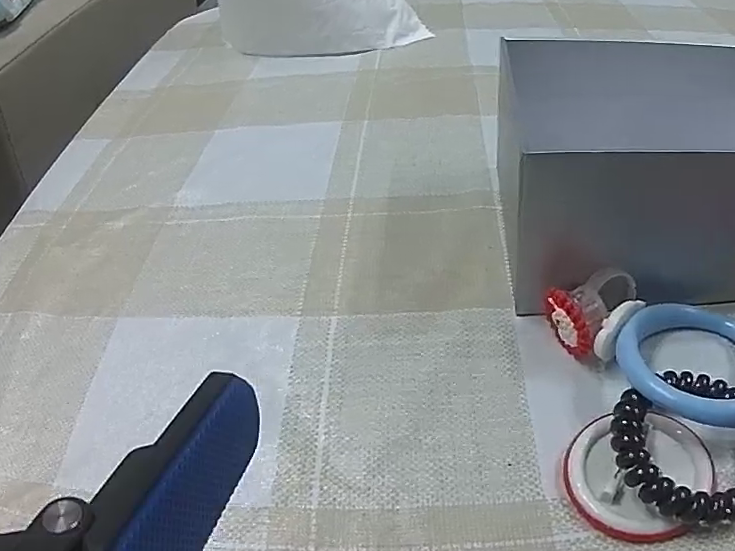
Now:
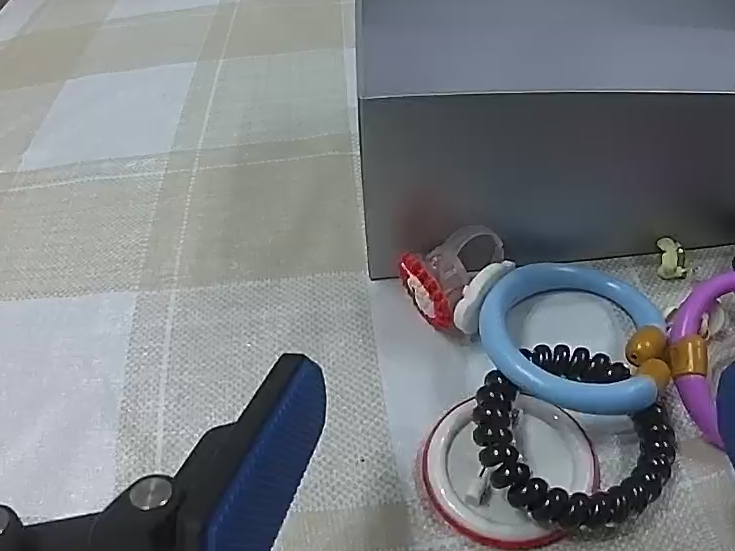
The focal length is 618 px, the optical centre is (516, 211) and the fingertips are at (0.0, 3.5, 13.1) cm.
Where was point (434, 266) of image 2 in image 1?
[577, 301]
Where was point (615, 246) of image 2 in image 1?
[731, 292]
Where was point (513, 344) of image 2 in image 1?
[647, 366]
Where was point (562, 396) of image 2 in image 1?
[689, 409]
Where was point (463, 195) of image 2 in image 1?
[604, 239]
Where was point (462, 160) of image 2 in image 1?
[608, 209]
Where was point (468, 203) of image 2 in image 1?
[608, 246]
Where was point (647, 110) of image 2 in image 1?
out of view
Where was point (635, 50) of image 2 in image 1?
out of view
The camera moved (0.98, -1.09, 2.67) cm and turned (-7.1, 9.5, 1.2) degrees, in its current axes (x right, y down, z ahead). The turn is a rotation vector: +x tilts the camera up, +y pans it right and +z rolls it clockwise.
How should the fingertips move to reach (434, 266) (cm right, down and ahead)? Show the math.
In image 1: (577, 301)
Lens distortion: small
Without the rotation = (577, 301) rotated by (7.1, -9.5, -1.2) degrees = (475, 223)
Shift in y = 223 - 266 = -43 px
Pixels from centre = 223 - 211 = 12 px
Depth = (focal length * move down - pixels from centre * move ahead) / shift = (618 * (-1.09) - 12 * 2.67) / (-43) = (-673.62 - 32.04) / (-43) = -705.66 / (-43) = 16.4 cm
Right of the camera = (x - centre x) * depth / focal length = (434 - 516) * 16.4 / 618 = -2.2 cm
Down from the camera = (y - centre y) * depth / focal length = (266 - 211) * 16.4 / 618 = 1.5 cm
From the fingertips = (right, down, depth) - fingertips = (-2.2, 1.5, 16.4) - (0.0, 3.5, 13.1) = (-2.2, -2.0, 3.3) cm
Would the fingertips close on that exact spot? no
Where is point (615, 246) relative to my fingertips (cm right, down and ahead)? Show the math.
In image 1: (731, 292)
Lens distortion: too large to triangulate
Estimated depth ~ 20.0 cm
Right of the camera = (x - centre x) * depth / focal length = (615 - 516) * 20.0 / 618 = 3.2 cm
Down from the camera = (y - centre y) * depth / focal length = (246 - 211) * 20.0 / 618 = 1.1 cm
From the fingertips = (right, down, depth) - fingertips = (3.2, 1.1, 20.0) - (0.0, 3.5, 13.1) = (3.2, -2.4, 6.9) cm
Would the fingertips close on that exact spot? no
